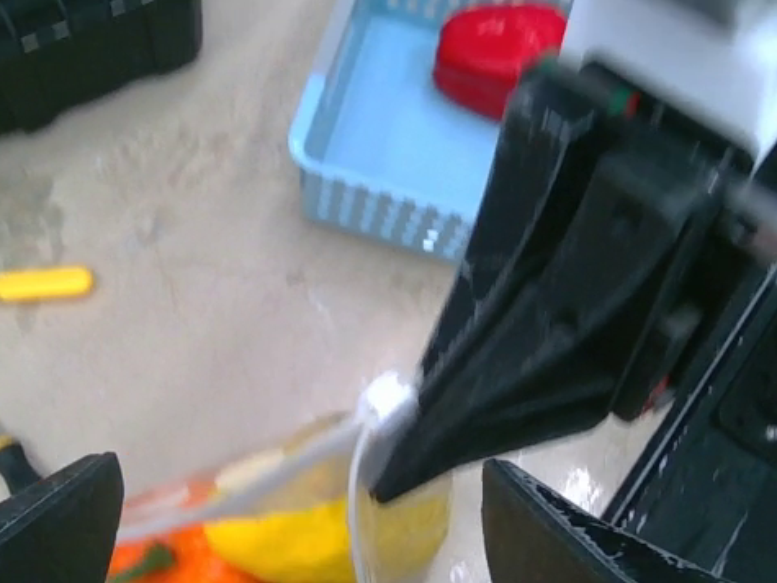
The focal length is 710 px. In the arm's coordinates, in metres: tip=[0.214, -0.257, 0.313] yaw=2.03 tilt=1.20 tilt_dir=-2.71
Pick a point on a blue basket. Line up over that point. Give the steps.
Blue basket: pixel (390, 144)
Where the gripper would land: (290, 541)
Gap right in the image: about 0.069 m
Gap up in the image: about 0.300 m
Image right, in the arm's axes = (cos(yaw), sin(yaw)) = (cos(2.03), sin(2.03)) = (-0.443, 0.896)
Image up, in the arm's axes = (-sin(yaw), cos(yaw)) = (-0.896, -0.443)
Move = gap right * image right + gap up * image up = 0.069 * (-0.443, 0.896) + 0.300 * (-0.896, -0.443) = (-0.299, -0.071) m
New position = tip + move = (0.214, -0.257) + (-0.299, -0.071) = (-0.085, -0.328) m
Length of the move = sqrt((-0.299)^2 + (-0.071)^2) = 0.307 m
Already lined up (within 0.02 m)? 0.307 >= 0.02, so no
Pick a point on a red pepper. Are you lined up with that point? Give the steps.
Red pepper: pixel (496, 35)
Where the gripper would land: (290, 541)
Gap right in the image: about 0.137 m
Gap up in the image: about 0.353 m
Image right, in the arm's axes = (cos(yaw), sin(yaw)) = (cos(2.03), sin(2.03)) = (-0.443, 0.896)
Image up, in the arm's axes = (-sin(yaw), cos(yaw)) = (-0.896, -0.443)
Move = gap right * image right + gap up * image up = 0.137 * (-0.443, 0.896) + 0.353 * (-0.896, -0.443) = (-0.377, -0.034) m
New position = tip + move = (0.214, -0.257) + (-0.377, -0.034) = (-0.163, -0.291) m
Length of the move = sqrt((-0.377)^2 + (-0.034)^2) = 0.379 m
Lined up (within 0.02 m)? 0.379 >= 0.02, so no
